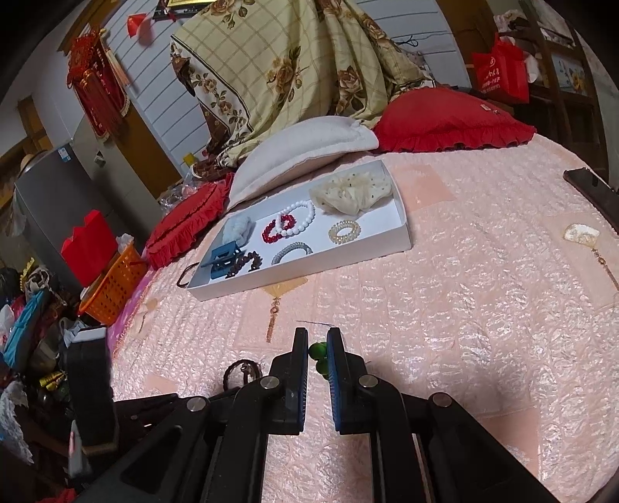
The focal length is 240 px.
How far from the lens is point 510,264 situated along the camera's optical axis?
0.168 meters

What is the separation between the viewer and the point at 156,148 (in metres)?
1.127

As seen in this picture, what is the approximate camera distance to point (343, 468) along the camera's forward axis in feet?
0.415

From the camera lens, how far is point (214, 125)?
91.9cm

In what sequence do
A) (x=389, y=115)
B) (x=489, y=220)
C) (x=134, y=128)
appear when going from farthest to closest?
1. (x=134, y=128)
2. (x=389, y=115)
3. (x=489, y=220)

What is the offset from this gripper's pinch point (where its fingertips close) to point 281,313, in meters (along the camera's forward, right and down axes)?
(0.136, -0.035, 0.007)

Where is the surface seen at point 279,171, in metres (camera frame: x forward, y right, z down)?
(0.504, -0.072, -0.234)

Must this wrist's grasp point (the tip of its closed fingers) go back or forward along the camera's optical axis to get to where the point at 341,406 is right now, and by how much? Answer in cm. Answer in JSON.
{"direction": "back", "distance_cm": 6.0}

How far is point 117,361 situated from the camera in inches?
14.83

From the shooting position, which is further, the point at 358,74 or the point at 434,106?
the point at 358,74

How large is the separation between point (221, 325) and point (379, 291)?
20.6 cm

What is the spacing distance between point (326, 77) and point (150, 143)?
1.159 m

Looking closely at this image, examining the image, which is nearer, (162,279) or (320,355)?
(320,355)

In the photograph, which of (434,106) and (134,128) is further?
(134,128)

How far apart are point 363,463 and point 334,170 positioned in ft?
1.702

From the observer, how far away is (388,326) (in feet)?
0.640

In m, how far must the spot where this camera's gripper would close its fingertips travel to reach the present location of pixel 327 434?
0.088

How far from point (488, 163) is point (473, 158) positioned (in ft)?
0.114

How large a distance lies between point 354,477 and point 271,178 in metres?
0.552

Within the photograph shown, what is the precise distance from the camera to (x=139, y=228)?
5.176 feet

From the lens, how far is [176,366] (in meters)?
0.280

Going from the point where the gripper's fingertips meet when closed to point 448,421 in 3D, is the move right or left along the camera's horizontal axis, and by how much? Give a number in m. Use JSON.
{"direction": "right", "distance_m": 0.041}

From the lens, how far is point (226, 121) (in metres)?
0.944

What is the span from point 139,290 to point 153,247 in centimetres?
14.8

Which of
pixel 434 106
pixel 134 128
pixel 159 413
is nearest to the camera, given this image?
pixel 159 413

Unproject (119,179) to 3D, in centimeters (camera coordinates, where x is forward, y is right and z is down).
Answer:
(127.2, -147.0, -72.7)

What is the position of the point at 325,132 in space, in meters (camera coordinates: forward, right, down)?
(0.460, 0.031, -0.313)
